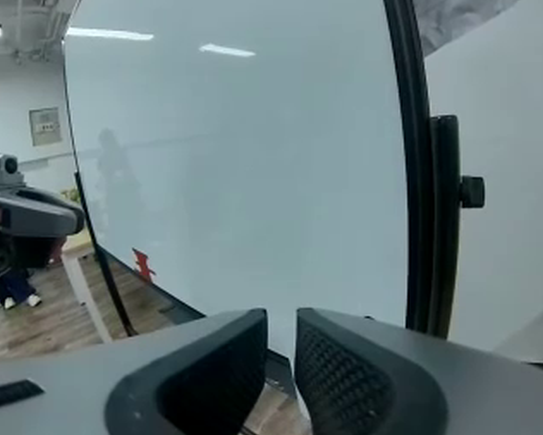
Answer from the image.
> What depth does the camera see the spot at pixel (243, 324) at? Use m.
~0.097m.
> What depth does the camera see the spot at pixel (413, 287) at? Use m.
~0.217m.
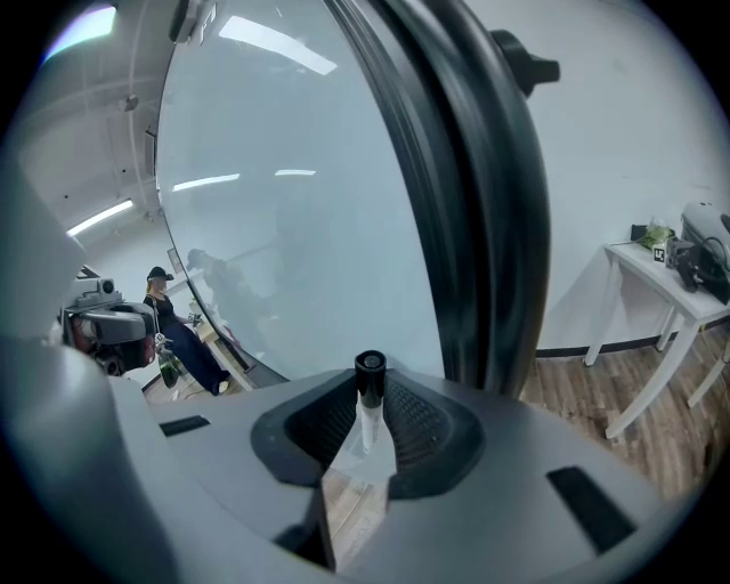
> What depth does the camera see the spot at pixel (381, 240) at? Use m.
~0.075m.
> What depth does the camera see the spot at pixel (379, 259) at? Use m.
~0.080m.
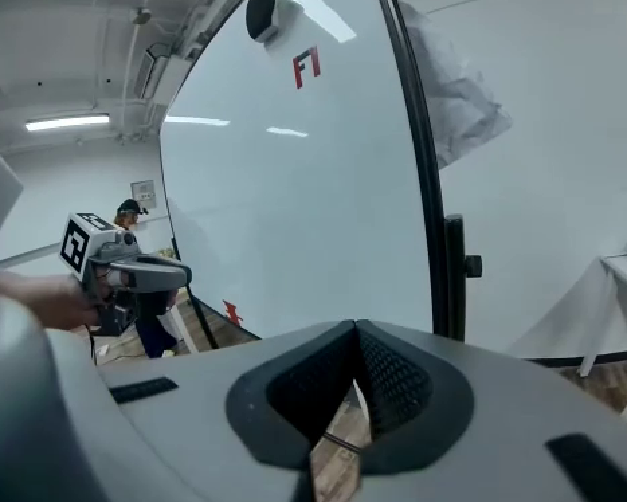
> What depth does the camera see the spot at pixel (330, 247) at? Use m.
~0.308m.
> What depth does the camera see the spot at pixel (411, 86) at? Use m.
~0.158m.
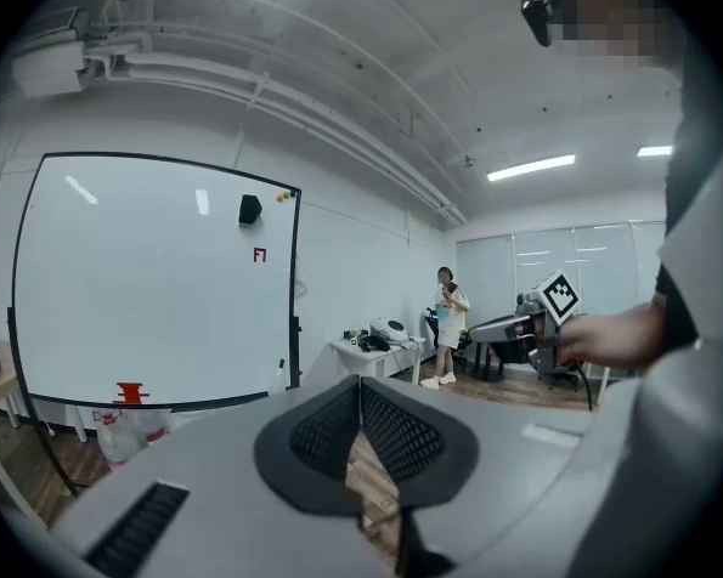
> What depth does the camera see the spot at pixel (220, 289) at? Use m.
~0.560m.
> What depth does the camera see the spot at pixel (484, 253) at? Use m.
~3.094m.
